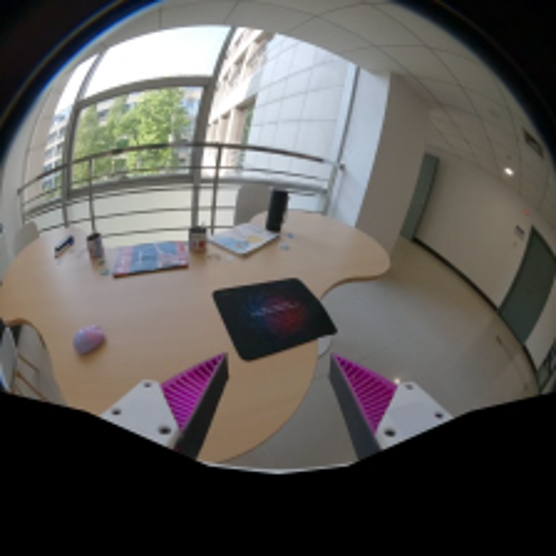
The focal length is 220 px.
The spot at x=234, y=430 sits 31 centimetres from the camera.
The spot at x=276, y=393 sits 39 centimetres from the camera.
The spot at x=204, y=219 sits 207 centimetres from the camera.
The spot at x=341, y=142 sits 211 centimetres from the camera.
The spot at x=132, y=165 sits 145 centimetres from the camera.
